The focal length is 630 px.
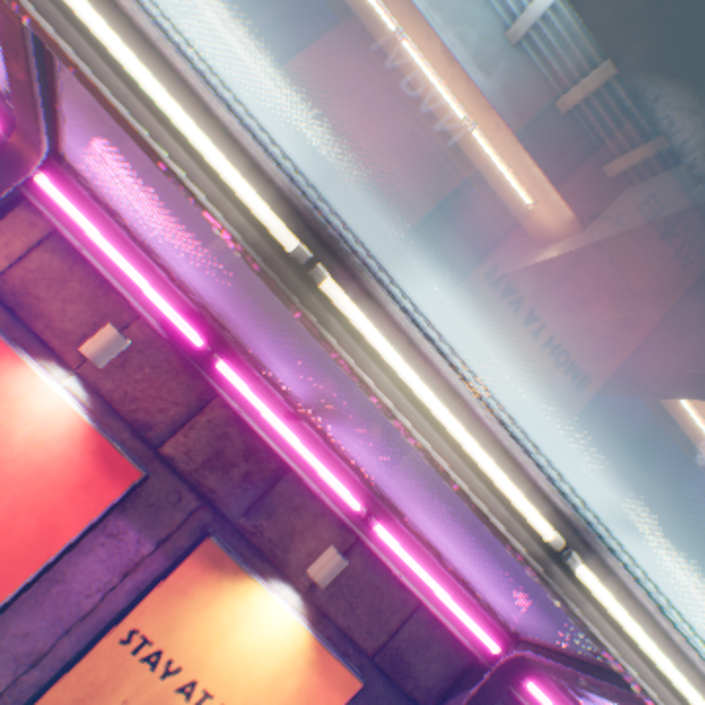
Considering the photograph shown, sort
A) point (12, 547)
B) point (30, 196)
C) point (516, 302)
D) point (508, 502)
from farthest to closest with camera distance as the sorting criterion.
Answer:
point (516, 302) > point (12, 547) > point (30, 196) > point (508, 502)

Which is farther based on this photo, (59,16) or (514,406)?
(514,406)

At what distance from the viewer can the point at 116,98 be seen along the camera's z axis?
3396 mm

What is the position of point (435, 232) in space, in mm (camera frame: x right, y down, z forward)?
(4098, -5663, 29961)

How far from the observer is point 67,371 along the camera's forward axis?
7.03m

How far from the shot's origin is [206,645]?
7047 millimetres

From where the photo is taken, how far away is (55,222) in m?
6.05

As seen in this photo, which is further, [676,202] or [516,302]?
[516,302]

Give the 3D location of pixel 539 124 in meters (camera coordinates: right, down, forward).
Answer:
(4.11, -4.91, 13.56)

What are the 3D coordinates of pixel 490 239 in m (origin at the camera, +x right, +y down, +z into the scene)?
(7.08, -5.59, 31.39)

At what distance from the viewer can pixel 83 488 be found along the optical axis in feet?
22.5

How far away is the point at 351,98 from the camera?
96.4ft

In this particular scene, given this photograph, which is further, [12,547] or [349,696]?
[349,696]

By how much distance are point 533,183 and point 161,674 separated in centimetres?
1196

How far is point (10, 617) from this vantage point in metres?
6.79

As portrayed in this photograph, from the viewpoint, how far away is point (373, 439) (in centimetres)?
771

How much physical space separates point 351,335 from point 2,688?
604cm

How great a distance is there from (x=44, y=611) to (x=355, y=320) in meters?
5.55

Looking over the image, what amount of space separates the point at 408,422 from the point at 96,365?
14.2 feet

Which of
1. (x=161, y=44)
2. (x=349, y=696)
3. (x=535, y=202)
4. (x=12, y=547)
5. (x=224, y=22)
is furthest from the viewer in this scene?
(x=224, y=22)

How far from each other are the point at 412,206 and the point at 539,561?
27.3 metres

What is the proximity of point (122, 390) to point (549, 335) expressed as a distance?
11.1 metres

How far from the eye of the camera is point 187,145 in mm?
3458
